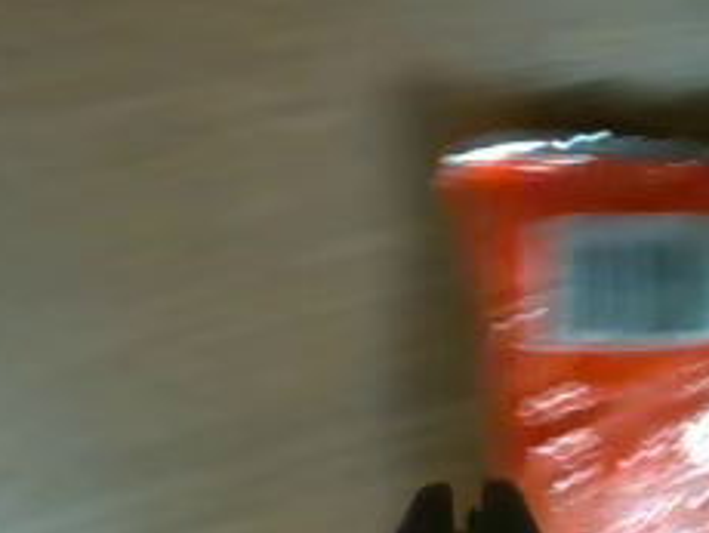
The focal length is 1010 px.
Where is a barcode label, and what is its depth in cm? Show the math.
Pixel: (670, 275)
Opposite edges: (678, 217), (678, 343)
Apparent span = 343 - 217 = 126 px
Real span: about 2.1 cm
Depth = focal length * real span / apparent span = 1010 * 2.1 / 126 = 16.8 cm
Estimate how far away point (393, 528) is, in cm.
21.6
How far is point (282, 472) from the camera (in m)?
0.202
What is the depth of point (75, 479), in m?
0.191
